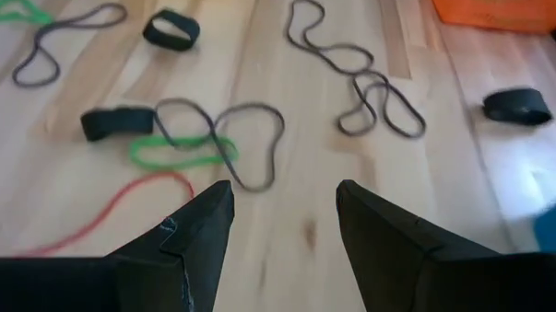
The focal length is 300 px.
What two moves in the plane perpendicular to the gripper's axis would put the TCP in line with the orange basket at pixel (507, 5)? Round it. Right: 25 cm, up: 8 cm.
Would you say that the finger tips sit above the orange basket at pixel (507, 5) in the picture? No.
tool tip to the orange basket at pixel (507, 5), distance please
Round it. Roughly 36 cm.
